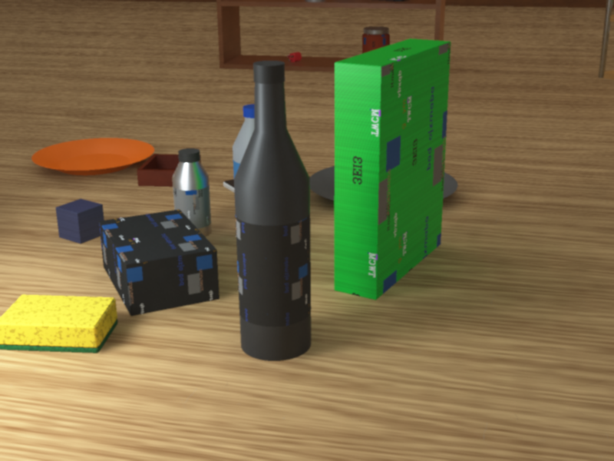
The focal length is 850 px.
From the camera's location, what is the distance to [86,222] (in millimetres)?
1191

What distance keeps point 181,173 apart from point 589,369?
1.981 feet

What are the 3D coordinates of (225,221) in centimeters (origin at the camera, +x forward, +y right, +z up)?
(127.1, -12.3, 1.3)

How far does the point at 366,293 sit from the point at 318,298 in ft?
0.19

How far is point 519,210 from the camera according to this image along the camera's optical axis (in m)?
1.31

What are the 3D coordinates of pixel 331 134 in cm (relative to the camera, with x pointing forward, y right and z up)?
(175.8, 5.0, 20.0)

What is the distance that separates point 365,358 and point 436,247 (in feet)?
1.06

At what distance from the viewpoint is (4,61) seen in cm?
265.7

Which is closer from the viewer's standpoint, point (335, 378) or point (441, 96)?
point (335, 378)

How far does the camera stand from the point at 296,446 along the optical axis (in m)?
0.74

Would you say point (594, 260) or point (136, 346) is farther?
point (594, 260)

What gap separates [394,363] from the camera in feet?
2.85

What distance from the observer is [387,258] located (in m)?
1.02

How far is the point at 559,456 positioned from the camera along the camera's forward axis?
720mm

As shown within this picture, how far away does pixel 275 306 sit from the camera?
855 mm

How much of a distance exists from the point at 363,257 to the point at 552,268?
0.882ft

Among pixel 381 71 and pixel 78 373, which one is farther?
pixel 381 71
